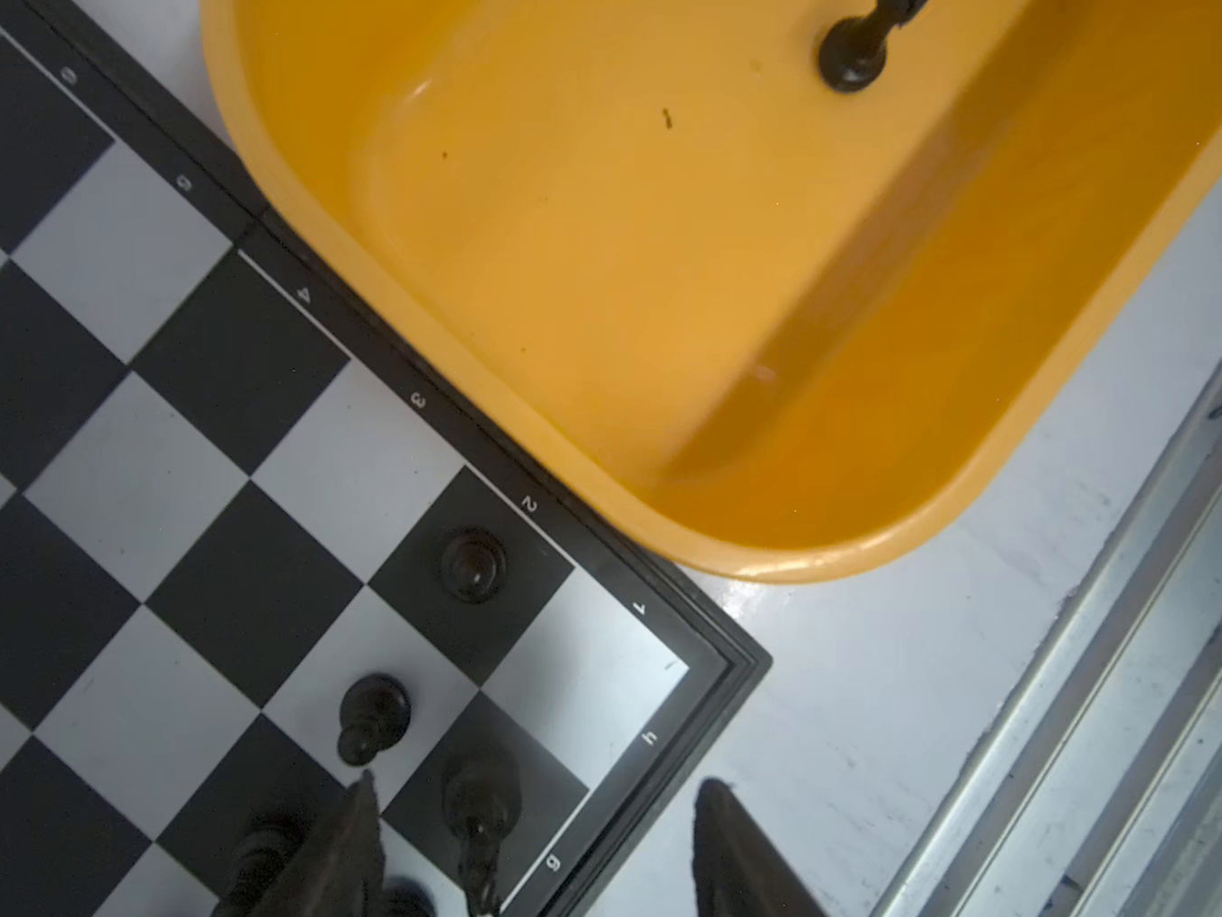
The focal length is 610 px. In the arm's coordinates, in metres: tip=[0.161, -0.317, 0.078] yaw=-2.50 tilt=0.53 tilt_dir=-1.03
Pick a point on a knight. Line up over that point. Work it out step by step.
Knight: at (479, 817)
Going straight down, the gripper lands at: (521, 714)
Gap right in the picture ≈ -0.010 m
Gap up in the picture ≈ -0.019 m
Picture right, in the arm's axes = (cos(yaw), sin(yaw)) = (cos(-2.50), sin(-2.50)) = (-0.801, -0.598)
Picture up, in the arm's axes = (-sin(yaw), cos(yaw)) = (0.598, -0.801)
Move = gap right × picture right + gap up × picture up = -0.010 × (-0.801, -0.598) + (-0.019) × (0.598, -0.801) = (-0.003, 0.021) m
New position = tip + move = (0.161, -0.317) + (-0.003, 0.021) = (0.158, -0.296) m
Length of the move = √((-0.003)² + 0.021²) = 0.021 m
Already lined up (within 0.02 m)? 0.021 ≥ 0.02, so no
